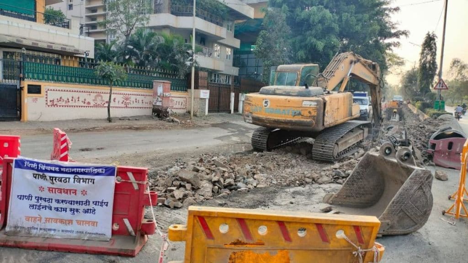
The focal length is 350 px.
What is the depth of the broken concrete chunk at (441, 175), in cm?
799.2
